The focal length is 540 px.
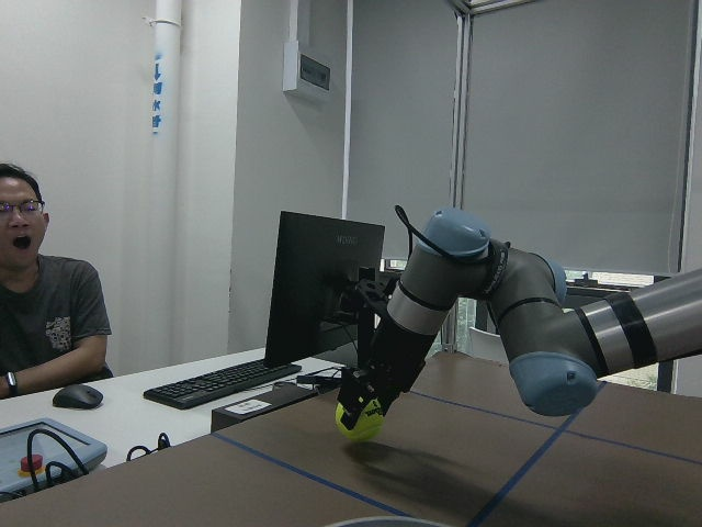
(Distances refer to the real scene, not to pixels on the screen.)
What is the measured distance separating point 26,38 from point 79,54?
213 mm

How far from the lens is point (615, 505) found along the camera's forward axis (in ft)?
2.066

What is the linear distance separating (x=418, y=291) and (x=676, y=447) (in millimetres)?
538

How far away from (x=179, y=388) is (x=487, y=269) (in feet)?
3.254

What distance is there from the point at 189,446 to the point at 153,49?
250.2cm

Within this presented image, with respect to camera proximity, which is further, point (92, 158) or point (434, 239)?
point (92, 158)

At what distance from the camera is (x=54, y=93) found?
230.7cm

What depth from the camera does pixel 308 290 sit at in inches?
46.42

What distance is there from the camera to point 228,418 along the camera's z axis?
0.983m

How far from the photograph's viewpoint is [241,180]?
8.272 ft

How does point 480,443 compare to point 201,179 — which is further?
point 201,179

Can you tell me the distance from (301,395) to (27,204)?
3.132ft

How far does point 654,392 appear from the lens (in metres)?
1.180

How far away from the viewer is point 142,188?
8.627 ft

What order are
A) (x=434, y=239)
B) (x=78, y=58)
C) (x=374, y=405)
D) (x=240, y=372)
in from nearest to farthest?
(x=434, y=239) → (x=374, y=405) → (x=240, y=372) → (x=78, y=58)

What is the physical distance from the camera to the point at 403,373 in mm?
676

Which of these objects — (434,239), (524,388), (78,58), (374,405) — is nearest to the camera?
(524,388)

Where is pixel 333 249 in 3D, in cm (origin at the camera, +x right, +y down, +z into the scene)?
(-14.5, -3.2, 126.4)

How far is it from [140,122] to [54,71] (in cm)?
42.0

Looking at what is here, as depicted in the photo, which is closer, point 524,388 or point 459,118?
point 524,388

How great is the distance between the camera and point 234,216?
8.160ft

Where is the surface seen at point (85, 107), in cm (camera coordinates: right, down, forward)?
(-140.9, -71.0, 241.9)

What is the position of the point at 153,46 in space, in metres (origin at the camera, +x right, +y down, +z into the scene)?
(-1.208, -1.080, 2.657)
